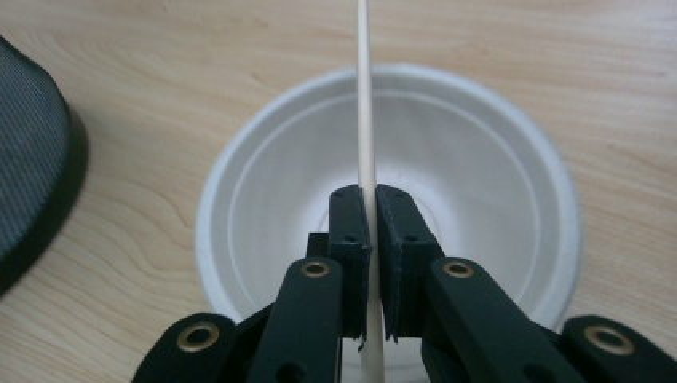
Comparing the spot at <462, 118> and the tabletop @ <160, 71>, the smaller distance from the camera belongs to the spot at <462, 118>.
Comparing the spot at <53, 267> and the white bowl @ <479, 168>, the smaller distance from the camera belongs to the white bowl @ <479, 168>.
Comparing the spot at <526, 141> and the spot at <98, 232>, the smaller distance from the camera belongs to the spot at <526, 141>.
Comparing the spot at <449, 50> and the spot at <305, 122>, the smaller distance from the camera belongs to the spot at <305, 122>.
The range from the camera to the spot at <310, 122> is 16.2 centimetres.
